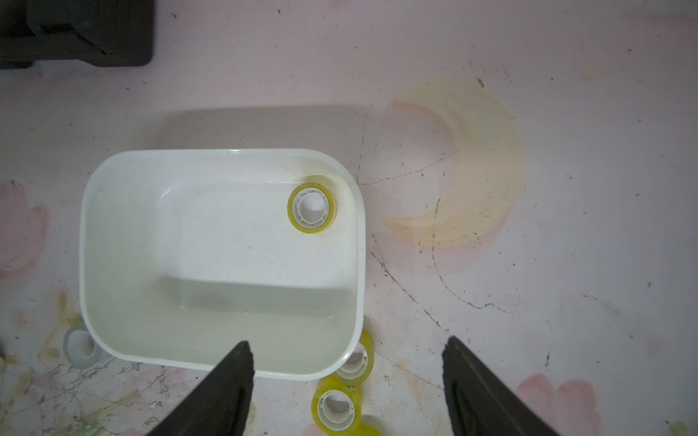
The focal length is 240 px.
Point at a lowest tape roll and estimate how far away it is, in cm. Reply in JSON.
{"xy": [338, 421], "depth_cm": 23.6}
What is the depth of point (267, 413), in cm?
26.0
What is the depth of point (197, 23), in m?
0.27
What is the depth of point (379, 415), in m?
0.24
